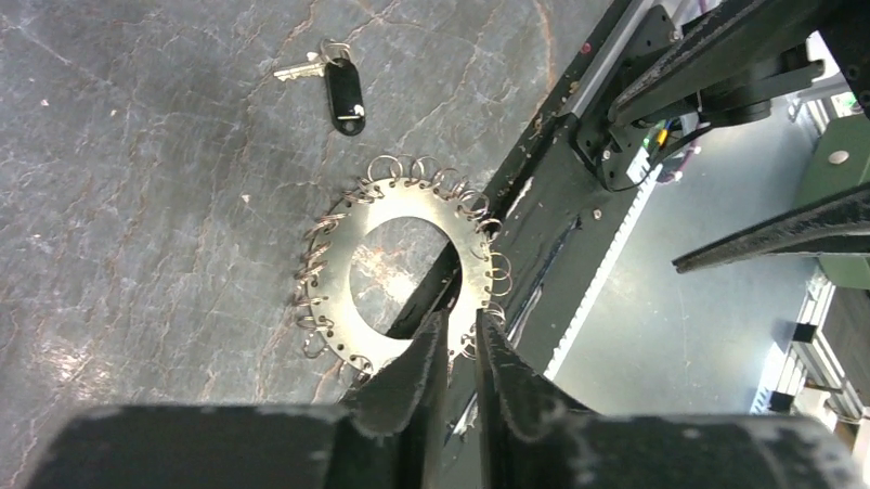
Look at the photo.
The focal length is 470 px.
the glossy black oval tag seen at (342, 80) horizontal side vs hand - left
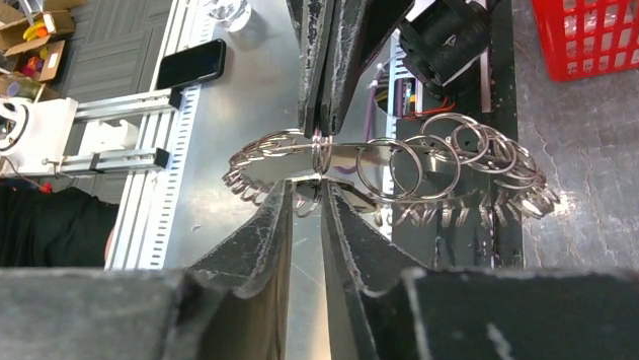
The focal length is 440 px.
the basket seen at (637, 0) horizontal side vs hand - right
